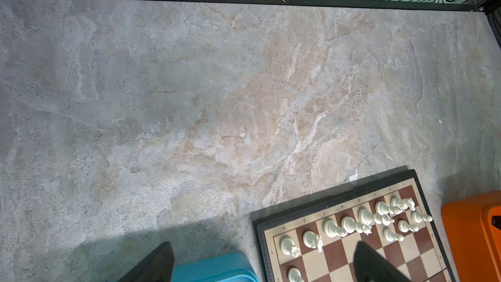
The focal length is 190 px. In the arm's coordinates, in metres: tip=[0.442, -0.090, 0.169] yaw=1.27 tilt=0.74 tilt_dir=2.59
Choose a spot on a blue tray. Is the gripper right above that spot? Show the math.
Blue tray: at (227, 271)
Where the gripper would land: (234, 216)
Error right in the image ≈ -0.011 m
Error up in the image ≈ -0.043 m
Image right, in the arm's axes = (cos(yaw), sin(yaw)) = (cos(1.27), sin(1.27)) = (0.296, 0.955)
Image up, in the arm's axes = (-sin(yaw), cos(yaw)) = (-0.955, 0.296)
Move = error right * image right + error up * image up = -0.011 * (0.296, 0.955) + (-0.043) * (-0.955, 0.296) = (0.038, -0.023) m
Goal = tip + move = (0.442, -0.090) + (0.038, -0.023) = (0.480, -0.113) m
Length of the move = sqrt(0.038^2 + (-0.023)^2) = 0.044 m
Lined up (within 0.02 m)? 0.044 >= 0.02, so no
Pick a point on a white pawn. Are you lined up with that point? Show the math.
White pawn: at (294, 273)
Where the gripper would land: (234, 216)
Error right in the image ≈ 0.071 m
Error up in the image ≈ -0.062 m
Image right, in the arm's axes = (cos(yaw), sin(yaw)) = (cos(1.27), sin(1.27)) = (0.296, 0.955)
Image up, in the arm's axes = (-sin(yaw), cos(yaw)) = (-0.955, 0.296)
Move = error right * image right + error up * image up = 0.071 * (0.296, 0.955) + (-0.062) * (-0.955, 0.296) = (0.080, 0.049) m
Goal = tip + move = (0.442, -0.090) + (0.080, 0.049) = (0.522, -0.041) m
Length of the move = sqrt(0.080^2 + 0.049^2) = 0.094 m
Lined up (within 0.02 m)? 0.094 >= 0.02, so no
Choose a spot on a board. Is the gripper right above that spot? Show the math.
Board: at (416, 255)
Where the gripper would land: (234, 216)
Error right in the image ≈ 0.274 m
Error up in the image ≈ -0.060 m
Image right, in the arm's axes = (cos(yaw), sin(yaw)) = (cos(1.27), sin(1.27)) = (0.296, 0.955)
Image up, in the arm's axes = (-sin(yaw), cos(yaw)) = (-0.955, 0.296)
Move = error right * image right + error up * image up = 0.274 * (0.296, 0.955) + (-0.060) * (-0.955, 0.296) = (0.138, 0.244) m
Goal = tip + move = (0.442, -0.090) + (0.138, 0.244) = (0.580, 0.154) m
Length of the move = sqrt(0.138^2 + 0.244^2) = 0.280 m
Lined up (within 0.02 m)? 0.280 >= 0.02, so no
